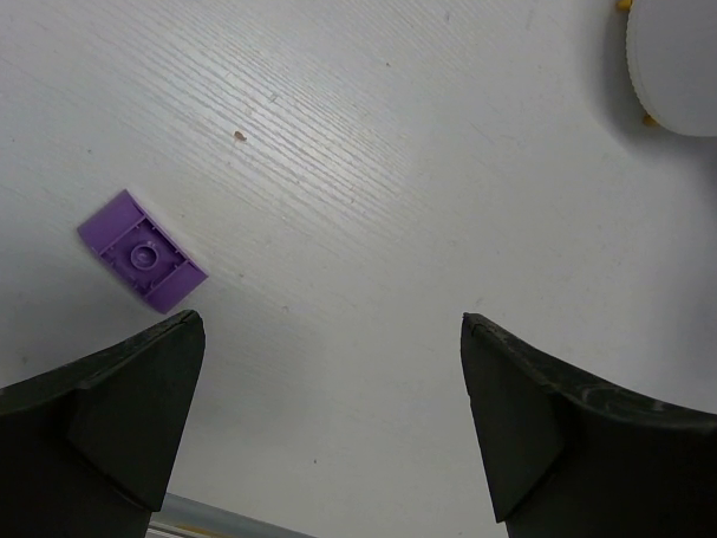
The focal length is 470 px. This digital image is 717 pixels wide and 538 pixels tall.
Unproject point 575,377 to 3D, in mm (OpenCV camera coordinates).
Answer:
(43, 21, 92)

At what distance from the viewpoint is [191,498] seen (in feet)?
0.93

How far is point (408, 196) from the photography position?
0.30 meters

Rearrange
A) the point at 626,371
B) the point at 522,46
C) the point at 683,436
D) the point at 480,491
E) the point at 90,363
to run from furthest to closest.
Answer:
the point at 626,371
the point at 480,491
the point at 522,46
the point at 90,363
the point at 683,436

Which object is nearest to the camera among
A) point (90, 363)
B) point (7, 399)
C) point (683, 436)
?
point (683, 436)

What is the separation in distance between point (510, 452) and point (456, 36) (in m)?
0.28

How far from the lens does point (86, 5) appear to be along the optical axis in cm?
22.2

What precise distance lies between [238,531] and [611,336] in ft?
1.09

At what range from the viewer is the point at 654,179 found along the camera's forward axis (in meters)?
0.39

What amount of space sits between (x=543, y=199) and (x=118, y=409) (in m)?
0.33

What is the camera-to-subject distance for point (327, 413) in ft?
1.01

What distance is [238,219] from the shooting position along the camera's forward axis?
0.27 meters

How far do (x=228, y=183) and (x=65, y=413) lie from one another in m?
0.20

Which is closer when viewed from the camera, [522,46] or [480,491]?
[522,46]

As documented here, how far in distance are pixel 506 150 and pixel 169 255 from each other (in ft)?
0.77

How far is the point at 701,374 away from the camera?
0.46 m

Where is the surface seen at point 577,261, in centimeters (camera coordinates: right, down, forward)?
(17.3, -0.6, 37.0)

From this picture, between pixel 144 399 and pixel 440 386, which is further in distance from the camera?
pixel 440 386

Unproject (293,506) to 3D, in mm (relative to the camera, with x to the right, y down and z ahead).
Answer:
(-44, 161, 311)

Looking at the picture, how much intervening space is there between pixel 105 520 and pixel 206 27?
9.37 inches

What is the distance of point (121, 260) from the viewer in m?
0.23

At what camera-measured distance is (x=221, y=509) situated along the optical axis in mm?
293

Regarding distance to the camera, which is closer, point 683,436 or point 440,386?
point 683,436
